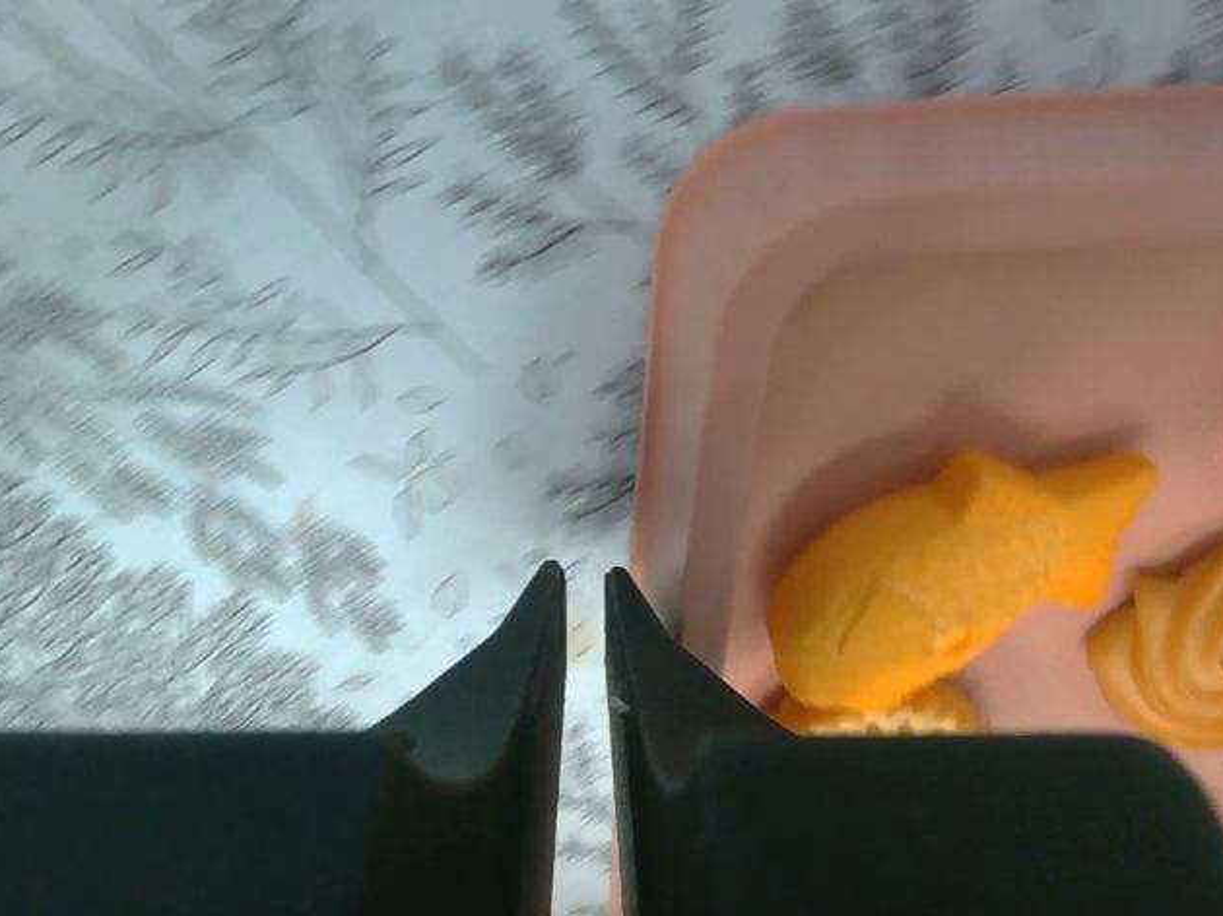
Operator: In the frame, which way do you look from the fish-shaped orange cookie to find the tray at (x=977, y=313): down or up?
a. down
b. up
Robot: b
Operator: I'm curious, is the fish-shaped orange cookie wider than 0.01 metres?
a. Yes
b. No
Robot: a
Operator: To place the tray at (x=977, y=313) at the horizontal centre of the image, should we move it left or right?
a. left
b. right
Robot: a
